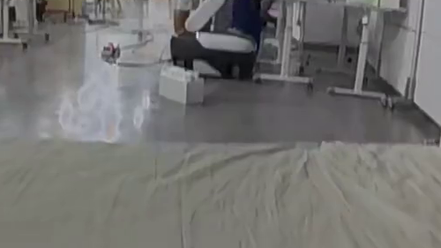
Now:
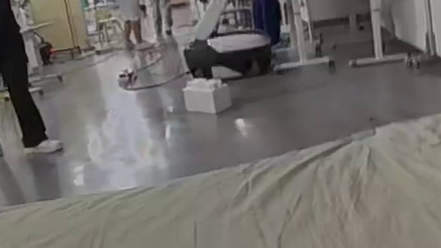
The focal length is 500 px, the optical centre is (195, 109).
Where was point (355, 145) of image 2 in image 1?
[297, 151]
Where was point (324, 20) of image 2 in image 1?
[315, 44]
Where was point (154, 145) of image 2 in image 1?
[122, 120]
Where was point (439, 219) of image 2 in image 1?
[350, 230]
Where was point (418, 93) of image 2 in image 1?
[388, 134]
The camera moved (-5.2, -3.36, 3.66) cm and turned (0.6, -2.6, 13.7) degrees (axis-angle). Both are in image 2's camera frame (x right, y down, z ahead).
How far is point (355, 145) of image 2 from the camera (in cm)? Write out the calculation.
In image 1: (297, 151)
Lens distortion: too large to triangulate
Depth by eye ~ 97.8 cm
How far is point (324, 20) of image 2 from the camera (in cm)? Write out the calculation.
In image 1: (315, 44)
Lens distortion: small
Corrected for the turn = (315, 44) rotated by (-0.6, 2.6, -13.7) degrees = (320, 19)
Shift in x = 320 - 324 = -4 px, too small to triangulate
Depth by eye ~ 550.5 cm
